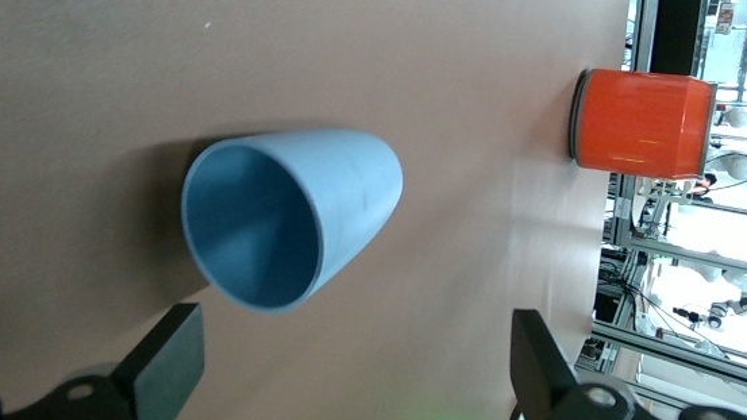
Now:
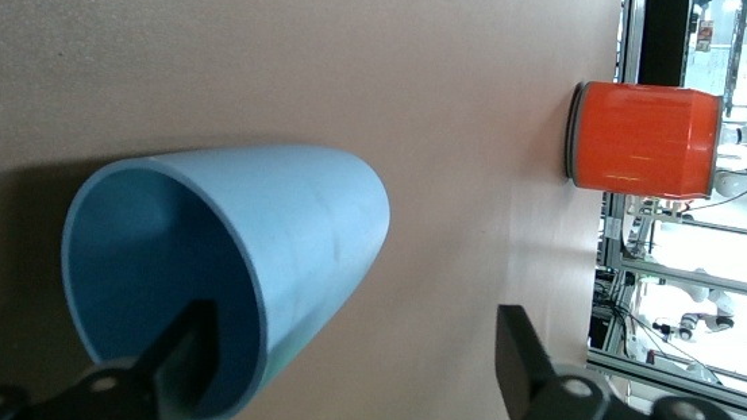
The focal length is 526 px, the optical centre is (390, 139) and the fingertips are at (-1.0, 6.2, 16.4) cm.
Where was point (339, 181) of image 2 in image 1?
[365, 157]
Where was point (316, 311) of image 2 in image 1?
[349, 244]
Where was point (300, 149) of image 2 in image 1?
[338, 132]
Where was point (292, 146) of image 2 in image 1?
[332, 129]
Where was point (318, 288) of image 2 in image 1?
[350, 228]
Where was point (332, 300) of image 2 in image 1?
[359, 239]
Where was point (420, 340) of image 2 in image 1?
[428, 292]
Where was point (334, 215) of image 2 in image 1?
[364, 179]
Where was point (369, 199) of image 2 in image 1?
[388, 169]
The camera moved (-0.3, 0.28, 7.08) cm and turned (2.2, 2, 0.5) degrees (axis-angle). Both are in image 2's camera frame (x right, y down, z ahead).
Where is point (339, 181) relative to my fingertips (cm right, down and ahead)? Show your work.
In image 1: (365, 157)
Lens distortion: small
With the camera's turn undone = (365, 157) rotated by (-2.2, -2, -0.5) degrees = (347, 178)
Parallax in x = 347 - 339 = 8 px, too small to triangulate
Depth by eye ≈ 19.3 cm
Right of the camera = (x - centre x) * depth / focal length = (339 - 390) * 19.3 / 526 = -1.9 cm
Down from the camera = (y - centre y) * depth / focal length = (181 - 139) * 19.3 / 526 = 1.5 cm
From the fingertips = (right, down, depth) - fingertips = (-1.9, 1.5, 19.3) - (-1.0, 6.2, 16.4) = (-0.9, -4.7, 2.9) cm
Between the fingers? no
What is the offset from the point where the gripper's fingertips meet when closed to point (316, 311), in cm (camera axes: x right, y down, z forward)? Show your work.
In image 1: (349, 244)
Lens distortion: small
With the camera's turn undone = (349, 244) rotated by (-2.2, -2, -0.5) degrees = (331, 266)
Parallax in y = 266 - 311 = -45 px
Pixels from centre = 266 - 139 = 127 px
Depth = (focal length * move down - pixels from centre * move ahead) / parallax = (526 * 0.28 - 127 * 7.08) / (-45) = (147.28 - 899.16) / (-45) = -751.88 / (-45) = 16.7 cm
Right of the camera = (x - centre x) * depth / focal length = (316 - 390) * 16.7 / 526 = -2.3 cm
Down from the camera = (y - centre y) * depth / focal length = (311 - 139) * 16.7 / 526 = 5.5 cm
From the fingertips = (right, down, depth) - fingertips = (-2.3, 5.5, 16.7) - (-1.0, 6.2, 16.4) = (-1.3, -0.7, 0.3) cm
Between the fingers? yes
